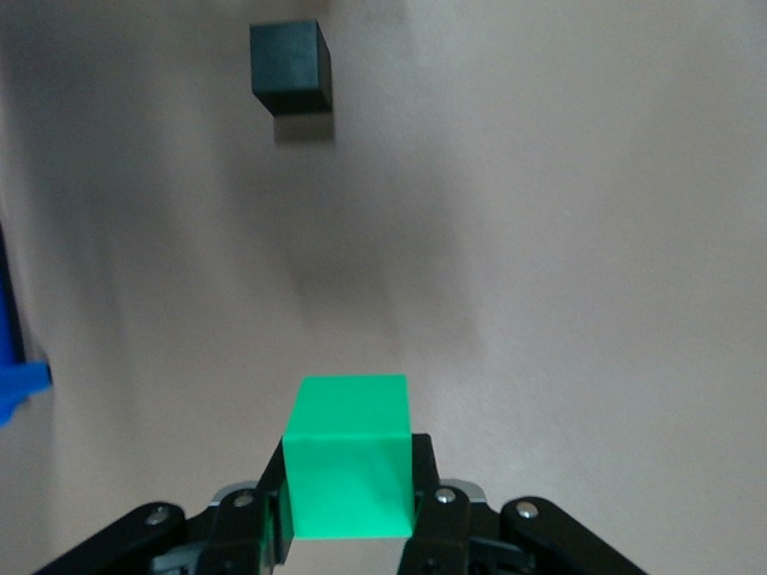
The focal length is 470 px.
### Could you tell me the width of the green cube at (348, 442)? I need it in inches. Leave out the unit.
1.3

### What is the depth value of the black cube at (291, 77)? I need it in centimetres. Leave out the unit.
23.1

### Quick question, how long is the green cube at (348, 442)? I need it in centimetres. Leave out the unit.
4.7

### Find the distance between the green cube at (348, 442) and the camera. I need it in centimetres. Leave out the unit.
12.0

